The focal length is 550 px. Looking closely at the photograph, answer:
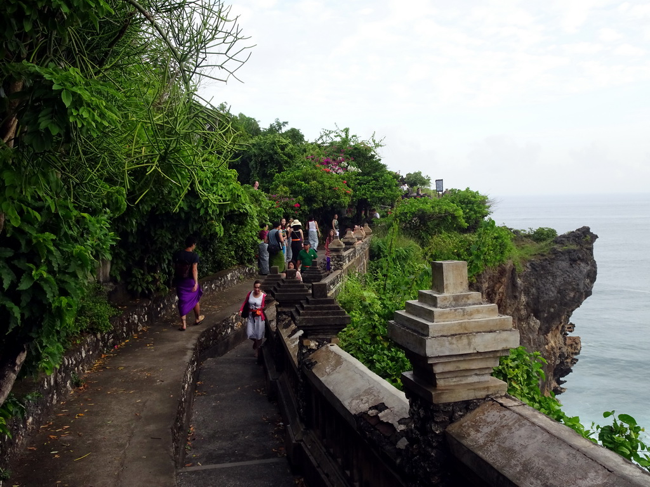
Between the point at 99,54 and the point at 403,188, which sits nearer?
the point at 99,54

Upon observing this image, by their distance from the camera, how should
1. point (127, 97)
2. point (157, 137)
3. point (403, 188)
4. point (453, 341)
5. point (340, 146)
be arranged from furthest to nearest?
point (403, 188) → point (340, 146) → point (127, 97) → point (157, 137) → point (453, 341)

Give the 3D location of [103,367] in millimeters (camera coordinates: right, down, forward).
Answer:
(-3123, 1747, 7746)

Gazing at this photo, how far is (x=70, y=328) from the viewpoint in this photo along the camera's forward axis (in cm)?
630

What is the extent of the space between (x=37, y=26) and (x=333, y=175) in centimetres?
2198

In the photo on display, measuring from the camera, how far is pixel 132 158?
14.7 feet

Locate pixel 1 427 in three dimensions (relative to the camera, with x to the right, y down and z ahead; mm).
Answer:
(-2374, 1353, 4039)

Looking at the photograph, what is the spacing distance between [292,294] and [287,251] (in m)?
9.84

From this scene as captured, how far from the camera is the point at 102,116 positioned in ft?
12.2

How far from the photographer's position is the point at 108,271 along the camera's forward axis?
33.6 ft

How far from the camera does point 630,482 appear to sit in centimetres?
189

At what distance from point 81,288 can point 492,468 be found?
3.79 m

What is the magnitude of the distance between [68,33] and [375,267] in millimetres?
17068

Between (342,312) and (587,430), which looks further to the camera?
(342,312)

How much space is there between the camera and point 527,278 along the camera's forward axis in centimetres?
2833

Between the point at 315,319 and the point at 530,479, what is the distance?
3.29 m

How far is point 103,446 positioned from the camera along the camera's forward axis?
5.19 metres

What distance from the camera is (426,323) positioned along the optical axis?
270 cm

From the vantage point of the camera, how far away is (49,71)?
3.34 metres

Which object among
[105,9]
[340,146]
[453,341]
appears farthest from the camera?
[340,146]

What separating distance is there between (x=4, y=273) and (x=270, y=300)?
7220 mm

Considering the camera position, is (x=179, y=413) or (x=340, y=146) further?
(x=340, y=146)

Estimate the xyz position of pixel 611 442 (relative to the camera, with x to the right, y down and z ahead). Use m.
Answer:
(1.83, 1.27, 3.51)
